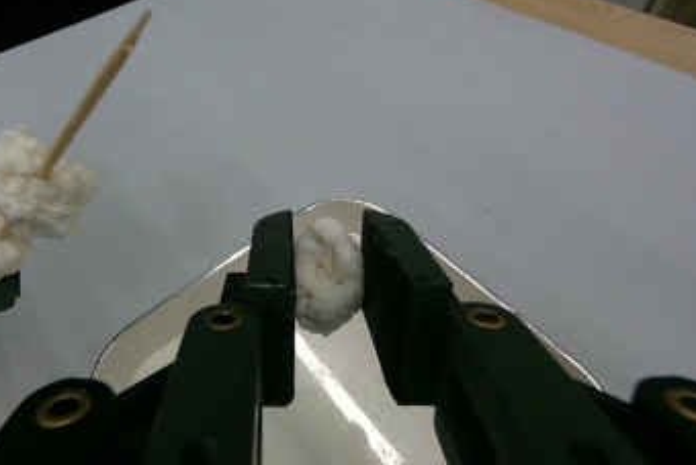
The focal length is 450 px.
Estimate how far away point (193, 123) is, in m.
0.297
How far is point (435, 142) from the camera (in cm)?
25.9
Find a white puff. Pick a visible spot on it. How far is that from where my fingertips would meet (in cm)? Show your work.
Where the fingertips would meet: at (325, 244), depth ≈ 11.2 cm
White puff: at (324, 275), depth ≈ 9.3 cm
Forward = object depth - fingertip depth = 9.3 - 11.2 = -1.9 cm
Right of the fingertips ≈ -0.2 cm
Down from the fingertips ≈ 0.5 cm
Total distance = √(forward² + right² + down²) = √((-1.9)² + (-0.2)² + 0.5²) = 2.0 cm
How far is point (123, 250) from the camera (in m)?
0.235
